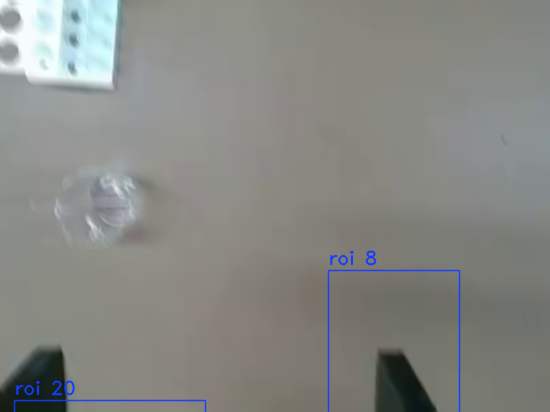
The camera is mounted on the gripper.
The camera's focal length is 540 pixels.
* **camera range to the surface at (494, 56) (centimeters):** 63.5
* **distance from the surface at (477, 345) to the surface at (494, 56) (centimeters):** 35.0
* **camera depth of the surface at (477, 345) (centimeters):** 67.0
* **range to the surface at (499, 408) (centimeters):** 68.0
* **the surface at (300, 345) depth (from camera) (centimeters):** 65.8
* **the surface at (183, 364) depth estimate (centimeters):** 65.3
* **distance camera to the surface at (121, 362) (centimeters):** 64.9
